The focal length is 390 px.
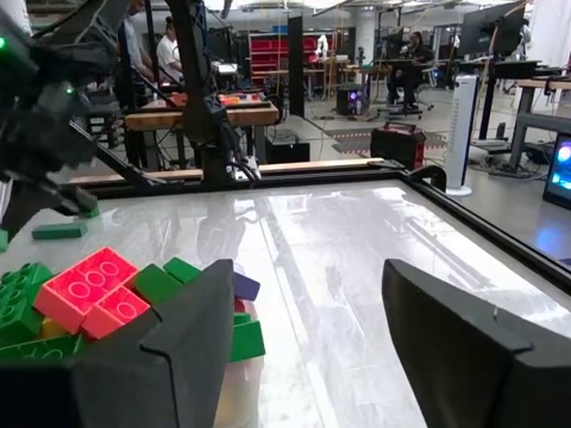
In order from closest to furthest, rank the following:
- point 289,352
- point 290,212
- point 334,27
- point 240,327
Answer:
point 240,327
point 289,352
point 290,212
point 334,27

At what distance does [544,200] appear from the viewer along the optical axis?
9.751 feet

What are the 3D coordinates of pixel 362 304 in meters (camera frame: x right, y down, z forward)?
(0.077, 0.092, 0.402)

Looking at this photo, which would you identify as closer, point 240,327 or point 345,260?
point 240,327

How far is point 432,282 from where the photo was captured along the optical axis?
3.58 inches

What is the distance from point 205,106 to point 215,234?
243mm

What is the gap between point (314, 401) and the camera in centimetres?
28.7

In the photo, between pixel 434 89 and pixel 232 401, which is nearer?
pixel 232 401

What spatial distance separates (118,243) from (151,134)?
1704 millimetres

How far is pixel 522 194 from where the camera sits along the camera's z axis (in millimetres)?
3091

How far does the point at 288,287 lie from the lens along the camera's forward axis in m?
0.436

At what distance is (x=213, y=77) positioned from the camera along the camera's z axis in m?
0.685

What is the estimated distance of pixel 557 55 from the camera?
11.209ft

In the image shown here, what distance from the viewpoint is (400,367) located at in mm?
318

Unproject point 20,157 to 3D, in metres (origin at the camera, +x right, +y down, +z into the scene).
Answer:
(-0.258, -0.055, 0.366)

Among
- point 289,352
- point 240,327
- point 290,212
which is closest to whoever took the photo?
point 240,327

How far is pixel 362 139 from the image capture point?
142.78 inches

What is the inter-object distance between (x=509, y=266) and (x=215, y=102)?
0.516m

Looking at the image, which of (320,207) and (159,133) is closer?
(320,207)

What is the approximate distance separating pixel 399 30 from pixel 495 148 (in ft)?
5.556

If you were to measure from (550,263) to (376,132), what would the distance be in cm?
299.3

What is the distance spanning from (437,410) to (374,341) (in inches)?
11.02

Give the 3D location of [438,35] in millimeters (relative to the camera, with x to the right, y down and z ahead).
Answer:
(1666, -1958, 4364)
